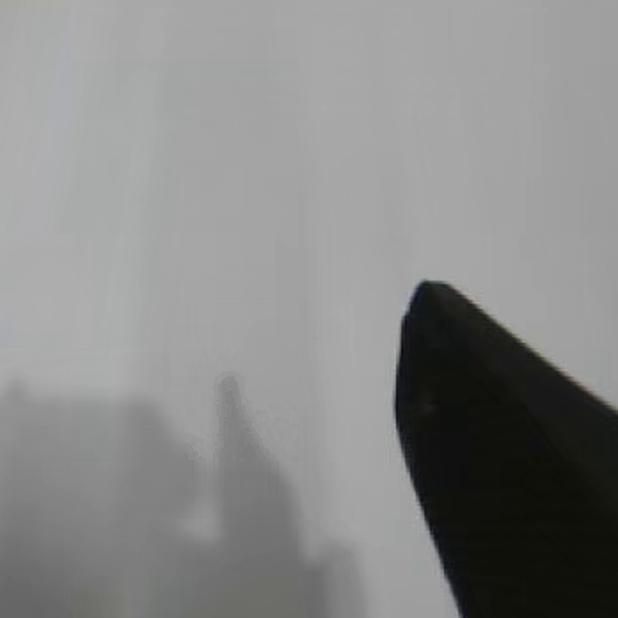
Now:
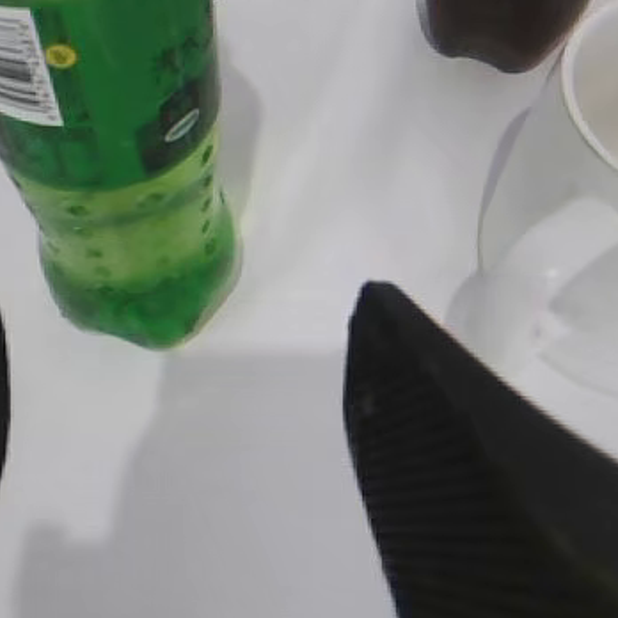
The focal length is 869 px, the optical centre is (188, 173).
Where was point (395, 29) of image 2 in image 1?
out of view
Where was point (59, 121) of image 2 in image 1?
out of view
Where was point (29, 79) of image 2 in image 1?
out of view
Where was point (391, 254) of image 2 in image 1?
out of view
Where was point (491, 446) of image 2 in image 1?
on the gripper
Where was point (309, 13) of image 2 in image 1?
out of view
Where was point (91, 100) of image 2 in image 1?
out of view
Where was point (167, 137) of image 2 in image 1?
out of view
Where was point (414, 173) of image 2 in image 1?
out of view
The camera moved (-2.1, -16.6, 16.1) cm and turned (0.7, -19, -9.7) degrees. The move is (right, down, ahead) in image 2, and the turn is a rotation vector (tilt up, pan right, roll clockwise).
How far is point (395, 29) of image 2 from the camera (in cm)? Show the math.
In image 1: out of view, so can't triangulate
Depth ≈ 33.2 cm
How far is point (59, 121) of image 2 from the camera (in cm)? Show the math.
In image 1: out of view, so can't triangulate
Depth ≈ 17.8 cm
